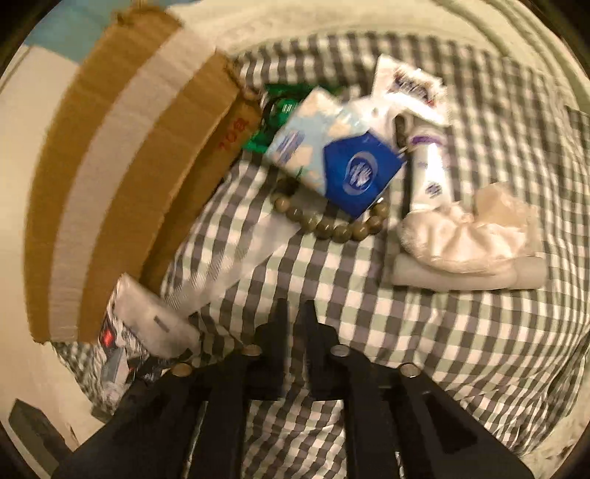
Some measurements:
Estimate how far point (375, 210) lies from point (386, 298) in the physical scene. -> Somewhere around 0.054 m.
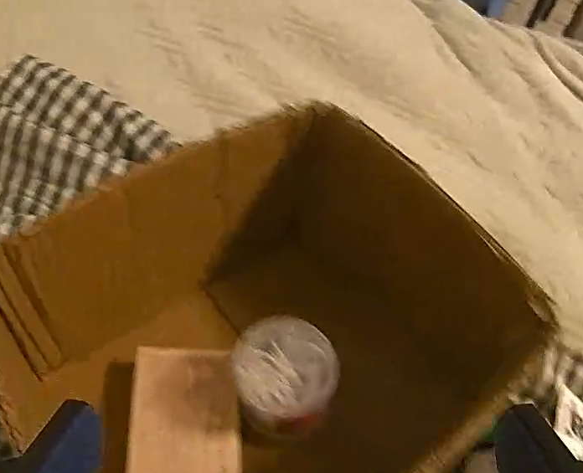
Estimate how far point (43, 151) lies from point (236, 203) in the physical scene. -> Somewhere around 0.197 m.
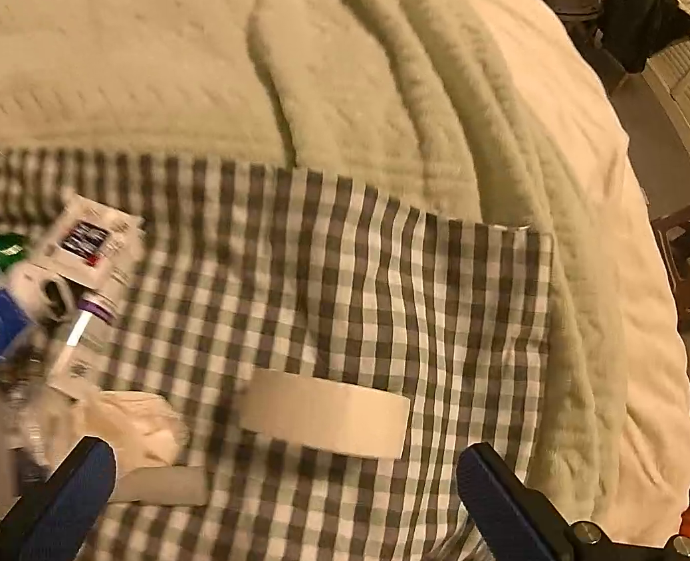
Estimate how far point (212, 559) lies from point (288, 300) in the physical scene. -> Somewhere around 0.162 m.
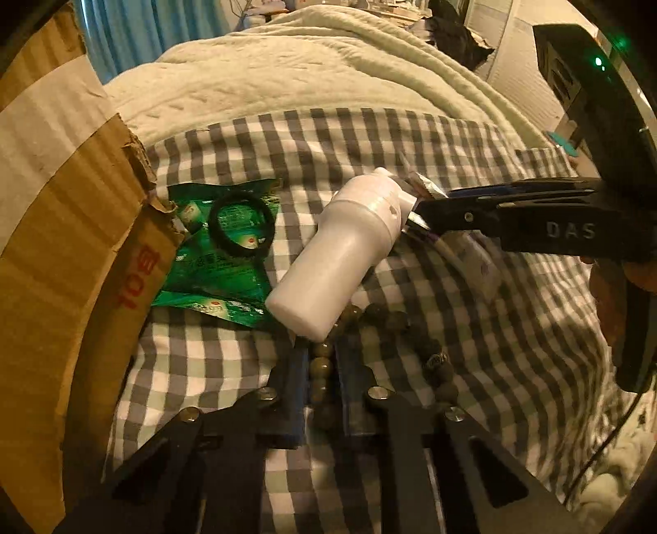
Estimate how far point (258, 202) lies from point (318, 362) in the physical scene. -> Somewhere around 0.091 m.
